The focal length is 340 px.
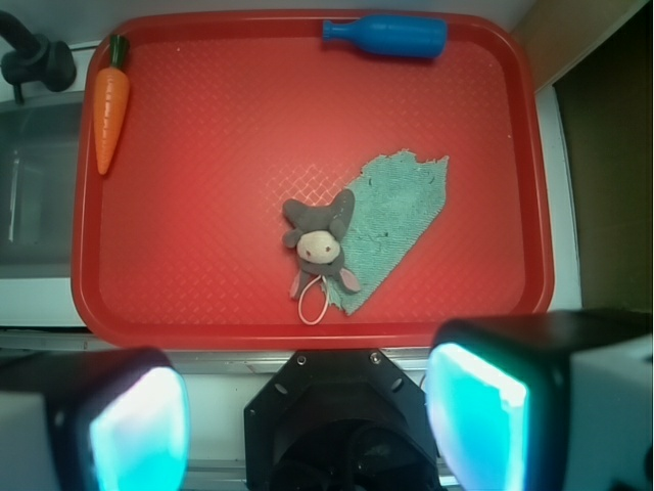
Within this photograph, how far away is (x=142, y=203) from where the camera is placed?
286 mm

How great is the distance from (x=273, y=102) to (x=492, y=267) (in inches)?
9.43

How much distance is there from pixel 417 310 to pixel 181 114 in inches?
10.51

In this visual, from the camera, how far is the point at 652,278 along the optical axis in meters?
0.229

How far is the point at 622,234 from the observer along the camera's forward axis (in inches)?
10.07

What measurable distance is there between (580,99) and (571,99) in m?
0.012

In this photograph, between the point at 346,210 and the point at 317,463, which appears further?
the point at 346,210

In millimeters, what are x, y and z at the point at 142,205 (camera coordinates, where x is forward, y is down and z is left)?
(286, -39, 145)

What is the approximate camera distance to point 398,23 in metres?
0.282

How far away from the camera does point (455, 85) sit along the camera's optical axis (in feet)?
0.990

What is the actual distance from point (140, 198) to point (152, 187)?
1.4cm

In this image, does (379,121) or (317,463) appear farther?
(379,121)

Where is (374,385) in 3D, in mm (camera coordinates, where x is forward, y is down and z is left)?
(256, 103, -49)

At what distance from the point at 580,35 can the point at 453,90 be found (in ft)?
0.350

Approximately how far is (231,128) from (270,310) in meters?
0.161

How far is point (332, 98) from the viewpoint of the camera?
0.976 ft

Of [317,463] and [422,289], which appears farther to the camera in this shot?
[422,289]

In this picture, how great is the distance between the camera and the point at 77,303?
267mm

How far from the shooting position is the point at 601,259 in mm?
278

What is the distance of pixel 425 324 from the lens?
0.277m

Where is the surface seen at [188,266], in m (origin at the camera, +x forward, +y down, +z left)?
(0.282, 0.013, 0.103)
